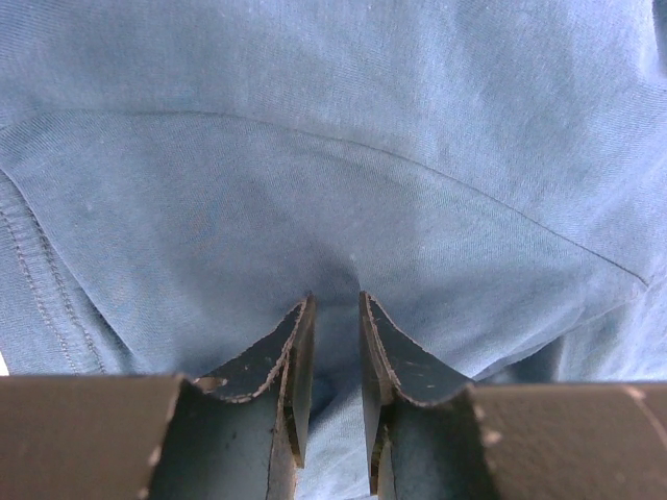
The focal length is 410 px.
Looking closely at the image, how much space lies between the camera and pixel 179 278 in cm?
13.7

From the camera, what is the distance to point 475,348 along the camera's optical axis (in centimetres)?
15.2

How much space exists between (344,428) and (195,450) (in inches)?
4.75

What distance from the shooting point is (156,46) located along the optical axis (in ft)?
0.334

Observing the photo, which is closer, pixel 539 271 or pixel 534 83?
pixel 534 83

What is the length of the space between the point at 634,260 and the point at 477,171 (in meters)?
0.079

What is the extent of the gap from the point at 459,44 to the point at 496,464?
0.368 feet

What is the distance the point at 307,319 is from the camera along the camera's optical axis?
0.131 metres

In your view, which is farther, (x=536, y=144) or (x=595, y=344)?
(x=595, y=344)

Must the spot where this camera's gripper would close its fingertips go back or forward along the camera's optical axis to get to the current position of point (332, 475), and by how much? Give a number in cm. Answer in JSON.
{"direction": "forward", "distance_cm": 4.1}

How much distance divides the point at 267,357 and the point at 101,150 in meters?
0.077

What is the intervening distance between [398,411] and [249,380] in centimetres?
2.7

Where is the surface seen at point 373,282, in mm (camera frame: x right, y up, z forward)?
(13, -12, 153)

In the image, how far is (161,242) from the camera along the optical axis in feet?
0.427

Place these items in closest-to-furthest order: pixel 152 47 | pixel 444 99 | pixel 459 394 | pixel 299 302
1. pixel 459 394
2. pixel 152 47
3. pixel 444 99
4. pixel 299 302

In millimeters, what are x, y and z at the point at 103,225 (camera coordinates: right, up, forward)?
(-72, 8, 123)

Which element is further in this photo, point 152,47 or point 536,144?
point 536,144

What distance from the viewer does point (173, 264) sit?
0.134 m

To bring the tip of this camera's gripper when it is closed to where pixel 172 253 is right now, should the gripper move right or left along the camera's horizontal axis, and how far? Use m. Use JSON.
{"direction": "left", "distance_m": 0.053}

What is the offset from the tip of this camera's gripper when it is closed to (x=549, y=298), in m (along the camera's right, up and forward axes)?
(0.081, 0.001, 0.004)

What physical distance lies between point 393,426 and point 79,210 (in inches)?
4.22

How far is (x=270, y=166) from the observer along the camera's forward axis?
12.7 centimetres

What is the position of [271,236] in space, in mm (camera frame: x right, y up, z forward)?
(-23, 5, 138)

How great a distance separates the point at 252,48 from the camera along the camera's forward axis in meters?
0.104

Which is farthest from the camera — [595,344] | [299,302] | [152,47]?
[595,344]

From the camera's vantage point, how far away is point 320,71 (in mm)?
110

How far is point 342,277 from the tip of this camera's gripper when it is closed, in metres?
0.010
